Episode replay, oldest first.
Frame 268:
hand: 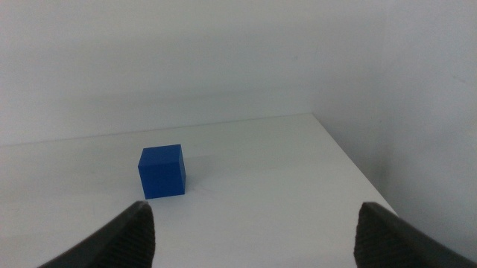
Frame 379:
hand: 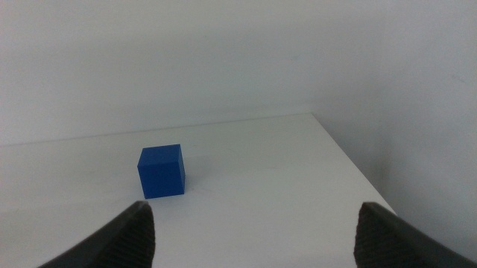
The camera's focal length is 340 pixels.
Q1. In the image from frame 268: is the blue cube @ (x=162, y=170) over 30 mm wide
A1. yes

